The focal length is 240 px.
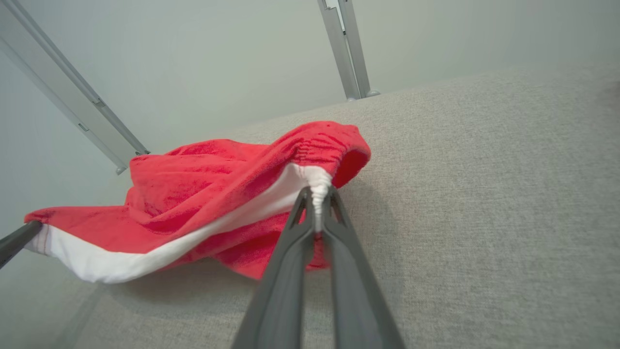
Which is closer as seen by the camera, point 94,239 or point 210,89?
point 94,239

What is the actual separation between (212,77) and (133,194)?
641 mm

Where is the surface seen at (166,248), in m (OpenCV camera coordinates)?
(-0.093, 0.048, 0.152)

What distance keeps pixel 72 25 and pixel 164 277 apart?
103.3cm

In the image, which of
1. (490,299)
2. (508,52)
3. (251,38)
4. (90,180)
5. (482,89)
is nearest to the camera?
(490,299)

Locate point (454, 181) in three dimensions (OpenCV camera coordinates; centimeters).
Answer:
(11.0, 0.6, 18.5)

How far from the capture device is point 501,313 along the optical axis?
4.68 inches

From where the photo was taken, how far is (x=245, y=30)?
64.6cm

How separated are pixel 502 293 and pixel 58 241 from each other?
13.14 inches

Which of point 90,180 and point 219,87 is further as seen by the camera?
point 90,180

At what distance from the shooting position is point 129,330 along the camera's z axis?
19.7 centimetres

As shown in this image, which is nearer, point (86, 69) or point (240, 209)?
point (240, 209)

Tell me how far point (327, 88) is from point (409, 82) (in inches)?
8.85

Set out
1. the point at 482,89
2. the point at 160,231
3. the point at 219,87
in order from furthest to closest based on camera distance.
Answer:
1. the point at 219,87
2. the point at 482,89
3. the point at 160,231

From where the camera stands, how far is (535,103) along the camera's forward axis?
22.2cm

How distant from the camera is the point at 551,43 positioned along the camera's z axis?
50.0 centimetres

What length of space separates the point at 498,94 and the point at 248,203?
0.937ft

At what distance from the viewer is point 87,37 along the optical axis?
30.30 inches

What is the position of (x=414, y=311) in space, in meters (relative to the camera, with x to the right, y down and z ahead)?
(0.058, 0.078, 0.133)

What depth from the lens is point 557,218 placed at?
0.460 feet

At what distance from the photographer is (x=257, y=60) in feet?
2.285

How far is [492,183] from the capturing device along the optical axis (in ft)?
0.565
